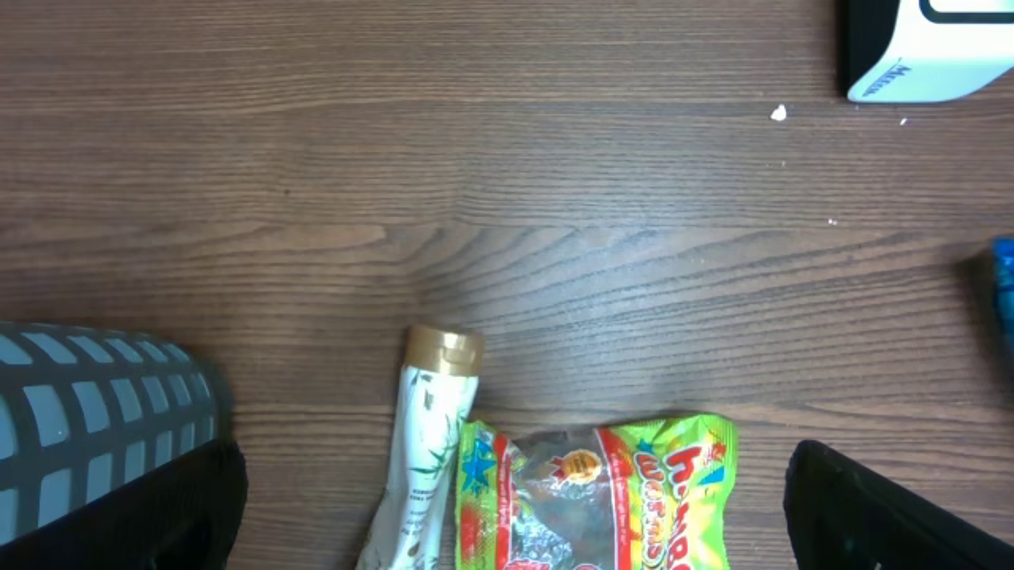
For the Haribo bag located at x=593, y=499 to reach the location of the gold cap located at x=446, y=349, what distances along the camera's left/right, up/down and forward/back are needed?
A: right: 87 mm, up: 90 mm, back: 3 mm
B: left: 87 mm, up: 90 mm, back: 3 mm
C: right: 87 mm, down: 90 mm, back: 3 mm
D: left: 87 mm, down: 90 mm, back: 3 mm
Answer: B
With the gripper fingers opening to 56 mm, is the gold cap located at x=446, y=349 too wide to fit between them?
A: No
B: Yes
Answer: A
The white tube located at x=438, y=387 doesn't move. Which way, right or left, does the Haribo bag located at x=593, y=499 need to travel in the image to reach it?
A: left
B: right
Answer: A
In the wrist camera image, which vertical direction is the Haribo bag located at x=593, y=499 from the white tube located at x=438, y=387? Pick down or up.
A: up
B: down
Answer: B
